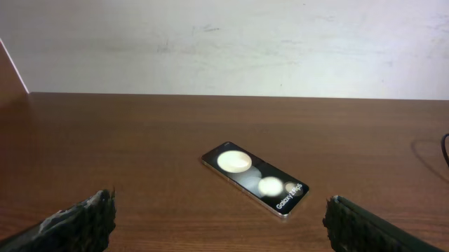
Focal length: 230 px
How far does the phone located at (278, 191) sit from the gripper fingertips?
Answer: 24.4 centimeters
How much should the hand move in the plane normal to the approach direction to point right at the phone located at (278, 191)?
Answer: right: 7.5 centimeters, down: 15.0 centimeters
